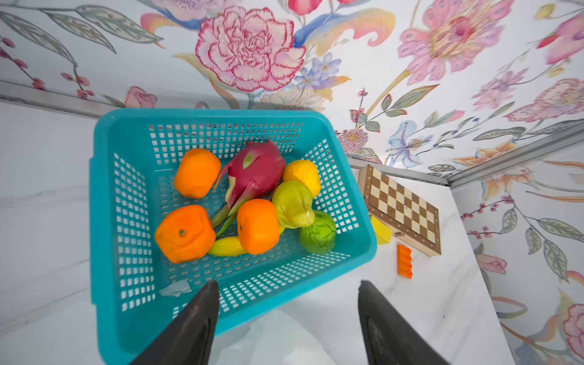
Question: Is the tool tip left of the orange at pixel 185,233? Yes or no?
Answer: no

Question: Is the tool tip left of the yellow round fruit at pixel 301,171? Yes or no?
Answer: yes

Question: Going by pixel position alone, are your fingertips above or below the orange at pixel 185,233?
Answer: below

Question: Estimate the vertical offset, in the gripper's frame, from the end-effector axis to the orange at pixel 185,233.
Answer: down 0.097 m

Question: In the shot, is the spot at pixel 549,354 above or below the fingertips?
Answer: below

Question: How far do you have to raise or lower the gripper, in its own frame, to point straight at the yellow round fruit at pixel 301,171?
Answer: down 0.066 m

